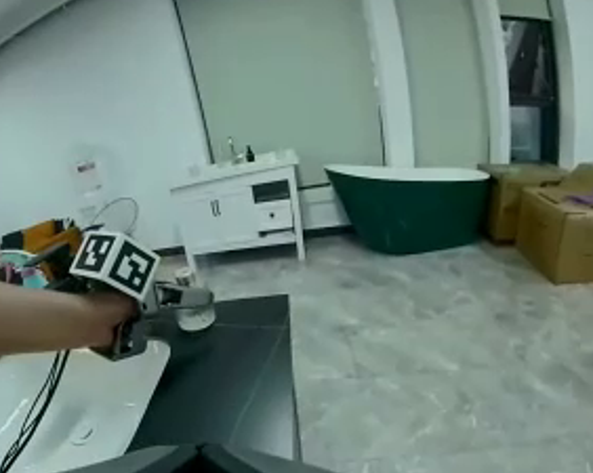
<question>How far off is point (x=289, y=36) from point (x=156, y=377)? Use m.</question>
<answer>2.98</answer>
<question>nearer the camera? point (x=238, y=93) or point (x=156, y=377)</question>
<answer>point (x=156, y=377)</answer>
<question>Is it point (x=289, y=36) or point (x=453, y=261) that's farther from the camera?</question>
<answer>point (x=289, y=36)</answer>
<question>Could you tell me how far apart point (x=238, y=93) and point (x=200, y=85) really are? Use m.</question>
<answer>0.35</answer>
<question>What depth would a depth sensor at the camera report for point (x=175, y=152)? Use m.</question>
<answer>2.81</answer>
